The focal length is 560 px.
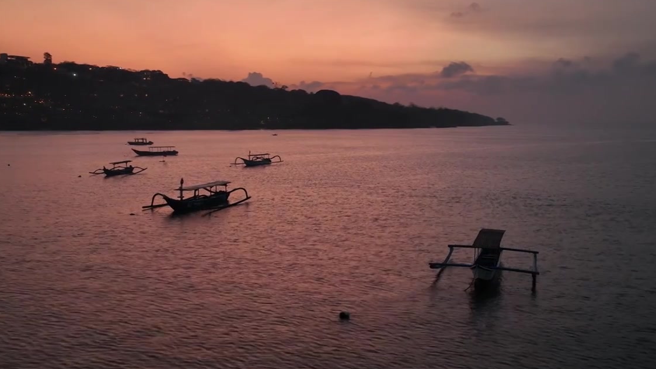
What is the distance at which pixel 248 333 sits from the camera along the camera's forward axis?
2061 cm

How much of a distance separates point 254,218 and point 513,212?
21786mm

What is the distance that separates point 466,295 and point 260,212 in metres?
25.2

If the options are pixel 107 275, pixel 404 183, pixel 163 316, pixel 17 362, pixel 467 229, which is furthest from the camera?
pixel 404 183

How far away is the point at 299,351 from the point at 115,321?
7636 mm

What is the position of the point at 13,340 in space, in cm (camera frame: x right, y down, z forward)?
(-1119, 554, 1985)

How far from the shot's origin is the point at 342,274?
28.1 m

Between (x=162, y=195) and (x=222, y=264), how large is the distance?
670 inches

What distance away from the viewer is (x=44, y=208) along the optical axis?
48089 millimetres

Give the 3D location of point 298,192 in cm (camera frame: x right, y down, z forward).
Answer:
(-318, 86, 5987)

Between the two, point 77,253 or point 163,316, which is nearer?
point 163,316

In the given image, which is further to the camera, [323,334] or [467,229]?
[467,229]

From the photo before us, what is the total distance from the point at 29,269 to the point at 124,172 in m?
49.2

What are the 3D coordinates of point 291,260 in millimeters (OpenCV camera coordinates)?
(-2042, 4234, 31098)

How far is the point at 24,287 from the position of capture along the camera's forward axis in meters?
25.8

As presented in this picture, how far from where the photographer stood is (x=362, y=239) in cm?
3649

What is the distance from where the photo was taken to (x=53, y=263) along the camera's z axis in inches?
1186

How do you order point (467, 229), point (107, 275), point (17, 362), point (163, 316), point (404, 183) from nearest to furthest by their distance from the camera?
1. point (17, 362)
2. point (163, 316)
3. point (107, 275)
4. point (467, 229)
5. point (404, 183)

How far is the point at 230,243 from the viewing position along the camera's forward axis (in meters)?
35.6

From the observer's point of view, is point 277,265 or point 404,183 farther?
point 404,183

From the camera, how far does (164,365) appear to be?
17.9m

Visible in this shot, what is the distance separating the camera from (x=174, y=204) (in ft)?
148

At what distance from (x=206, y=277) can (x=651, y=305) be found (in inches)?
798
